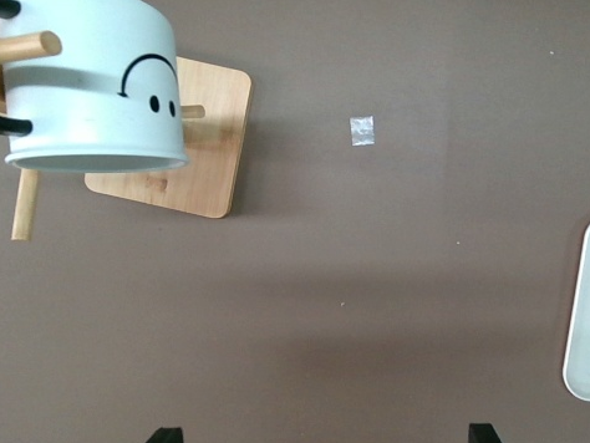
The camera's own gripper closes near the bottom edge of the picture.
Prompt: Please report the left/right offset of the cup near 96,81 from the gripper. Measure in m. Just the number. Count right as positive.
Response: -0.125

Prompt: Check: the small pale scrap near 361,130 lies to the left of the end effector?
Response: No

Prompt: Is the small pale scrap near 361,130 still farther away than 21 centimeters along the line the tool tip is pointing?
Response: Yes

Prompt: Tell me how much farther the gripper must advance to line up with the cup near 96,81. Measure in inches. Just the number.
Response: 3.7

